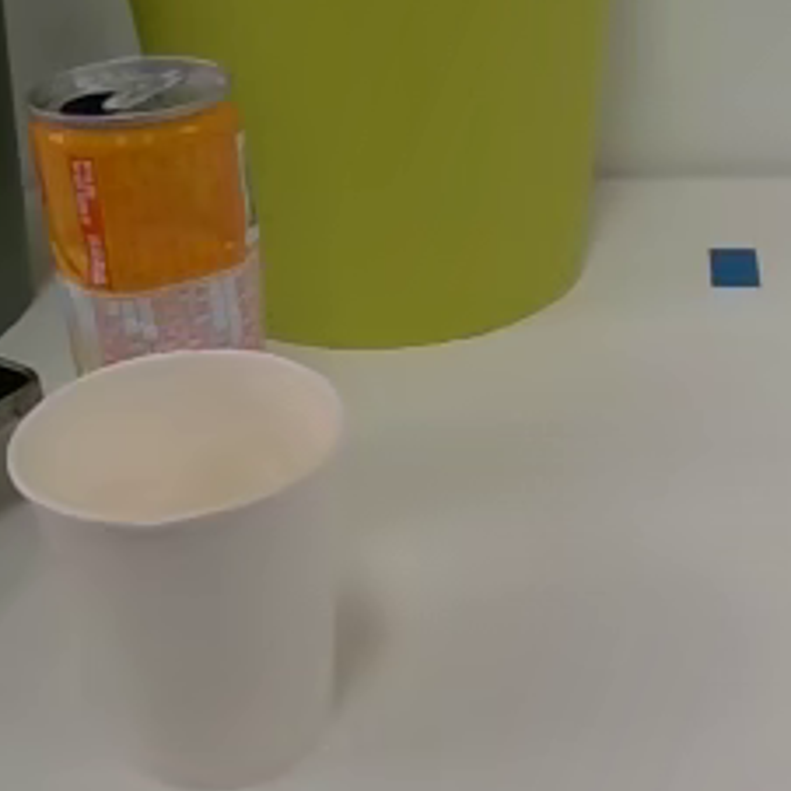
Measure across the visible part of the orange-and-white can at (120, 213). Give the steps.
Real size ≈ 5.0 cm
Edge pixels: (47, 224), (248, 195)
Apparent size = √((248 − 47)² + (224 − 195)²) = 203 px
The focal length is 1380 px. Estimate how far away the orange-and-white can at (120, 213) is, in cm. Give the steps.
Depth = focal length × real size / apparent size = 1380 × 5.0 / 203 = 34.0 cm
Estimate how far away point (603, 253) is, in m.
0.566
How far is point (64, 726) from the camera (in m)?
0.335
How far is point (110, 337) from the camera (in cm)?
35.0
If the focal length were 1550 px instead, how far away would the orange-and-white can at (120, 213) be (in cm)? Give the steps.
Depth = focal length × real size / apparent size = 1550 × 5.0 / 203 = 38.2 cm
